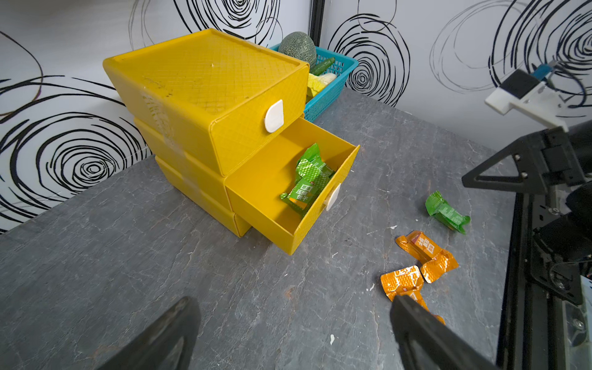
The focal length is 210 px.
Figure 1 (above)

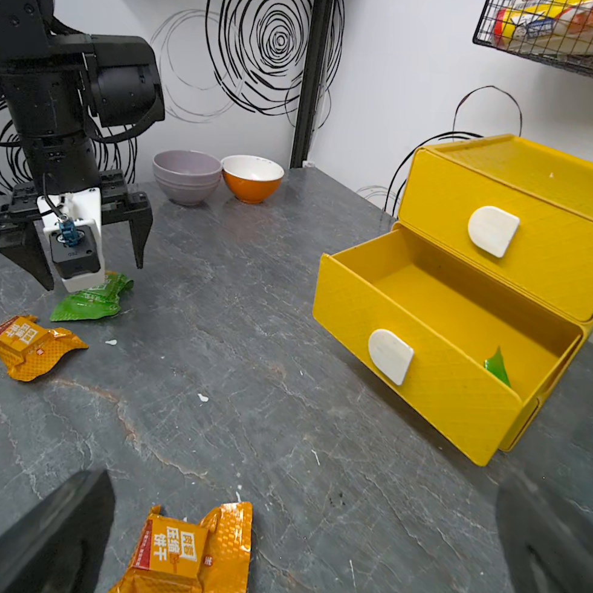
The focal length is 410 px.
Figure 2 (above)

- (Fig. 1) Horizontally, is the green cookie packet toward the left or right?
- right
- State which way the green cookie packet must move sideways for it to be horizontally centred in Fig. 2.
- right
